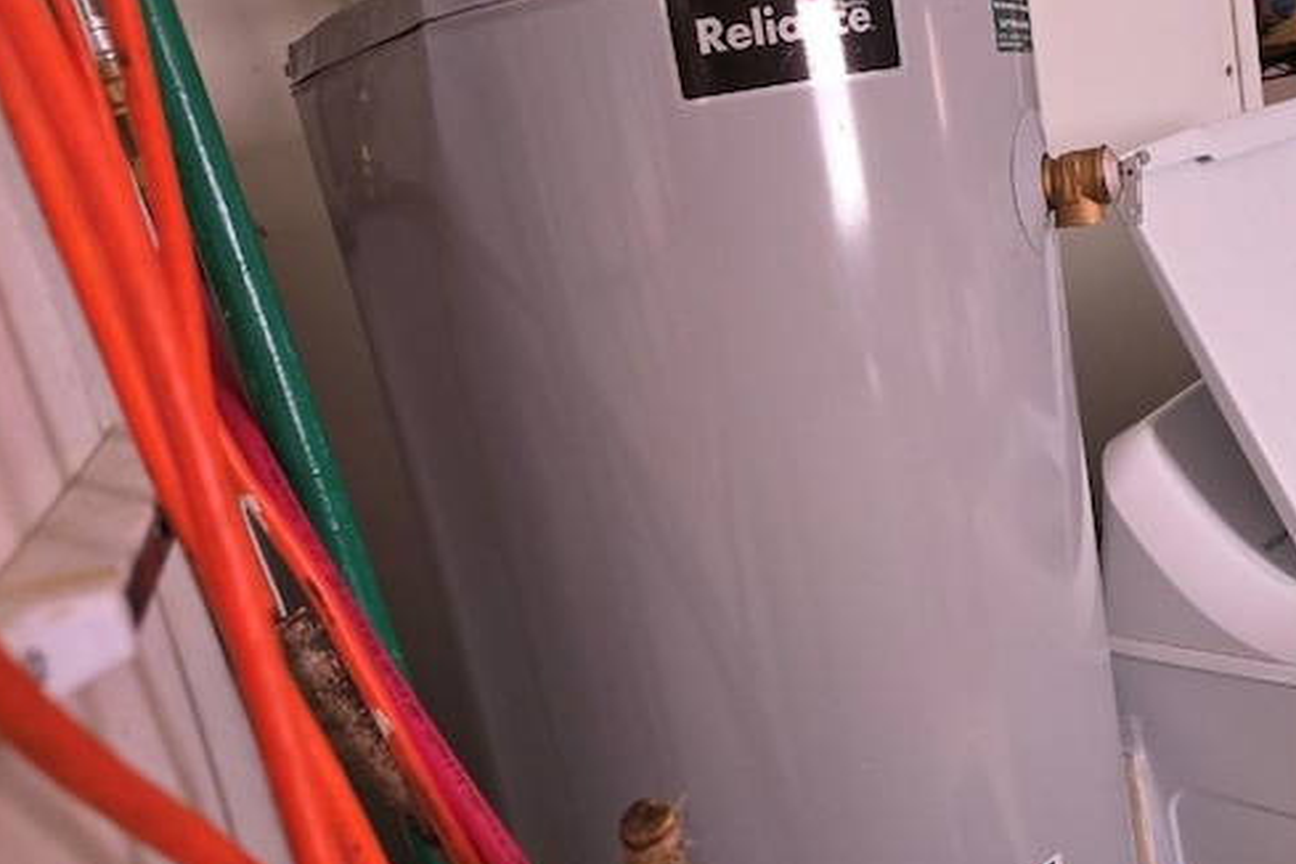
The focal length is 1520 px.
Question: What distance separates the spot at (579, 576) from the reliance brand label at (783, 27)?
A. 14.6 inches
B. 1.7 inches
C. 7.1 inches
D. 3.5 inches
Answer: A. 14.6 inches

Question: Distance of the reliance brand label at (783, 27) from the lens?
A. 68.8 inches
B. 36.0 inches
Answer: B. 36.0 inches

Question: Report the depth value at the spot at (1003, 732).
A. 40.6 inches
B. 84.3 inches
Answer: A. 40.6 inches

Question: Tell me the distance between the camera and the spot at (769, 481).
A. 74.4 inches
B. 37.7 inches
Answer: B. 37.7 inches

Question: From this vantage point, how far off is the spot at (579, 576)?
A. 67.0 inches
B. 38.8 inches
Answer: B. 38.8 inches

